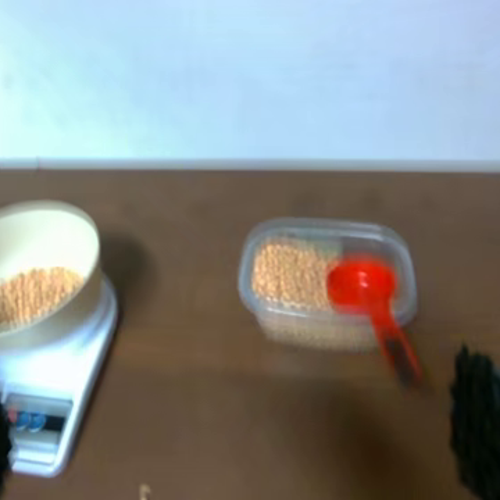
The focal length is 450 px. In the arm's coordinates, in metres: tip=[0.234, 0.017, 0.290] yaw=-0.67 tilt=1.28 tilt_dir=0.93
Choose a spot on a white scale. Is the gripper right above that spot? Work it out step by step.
White scale: at (42, 377)
Where the gripper would land: below the picture
Gap right in the picture ≈ -0.181 m
Gap up in the picture ≈ 0.187 m
Picture right, in the arm's axes = (cos(yaw), sin(yaw)) = (cos(-0.67), sin(-0.67)) = (0.784, -0.621)
Picture up, in the arm's axes = (-sin(yaw), cos(yaw)) = (0.621, 0.784)
Move = gap right × picture right + gap up × picture up = -0.181 × (0.784, -0.621) + 0.187 × (0.621, 0.784) = (-0.026, 0.259) m
Goal = tip + move = (0.234, 0.017) + (-0.026, 0.259) = (0.208, 0.276) m
Distance to move = √((-0.026)² + 0.259²) = 0.260 m
Lined up (within 0.02 m)? 0.260 ≥ 0.02, so no
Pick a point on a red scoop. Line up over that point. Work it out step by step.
Red scoop: at (360, 278)
Where the gripper would land: below the picture
Gap right in the picture ≈ 0.122 m
Gap up in the picture ≈ 0.256 m
Picture right, in the arm's axes = (cos(yaw), sin(yaw)) = (cos(-0.67), sin(-0.67)) = (0.784, -0.621)
Picture up, in the arm's axes = (-sin(yaw), cos(yaw)) = (0.621, 0.784)
Move = gap right × picture right + gap up × picture up = 0.122 × (0.784, -0.621) + 0.256 × (0.621, 0.784) = (0.255, 0.125) m
Goal = tip + move = (0.234, 0.017) + (0.255, 0.125) = (0.489, 0.142) m
Distance to move = √(0.255² + 0.125²) = 0.284 m
Lined up already (within 0.02 m)? 0.284 ≥ 0.02, so no
